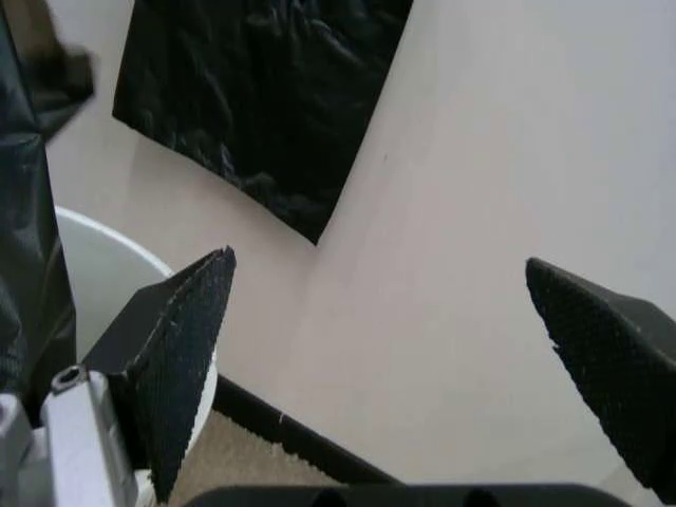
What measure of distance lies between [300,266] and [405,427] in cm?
34.5

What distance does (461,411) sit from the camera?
70.7 centimetres

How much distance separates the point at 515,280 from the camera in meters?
0.62

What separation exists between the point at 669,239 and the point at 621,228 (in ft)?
0.25

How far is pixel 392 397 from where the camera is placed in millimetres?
722

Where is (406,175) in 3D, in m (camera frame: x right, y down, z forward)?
(0.126, -0.106, 0.605)

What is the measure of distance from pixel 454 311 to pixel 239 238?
0.43 metres

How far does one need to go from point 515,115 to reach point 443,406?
0.44 m

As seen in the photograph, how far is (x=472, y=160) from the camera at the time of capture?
58.5 cm

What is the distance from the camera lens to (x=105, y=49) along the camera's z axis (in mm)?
620

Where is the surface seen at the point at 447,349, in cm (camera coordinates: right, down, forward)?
(22.2, 13.8, 67.7)

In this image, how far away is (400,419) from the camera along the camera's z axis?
28.83 inches

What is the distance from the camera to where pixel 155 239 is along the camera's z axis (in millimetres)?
706

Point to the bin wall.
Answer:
(95, 263)

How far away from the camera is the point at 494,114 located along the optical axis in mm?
564
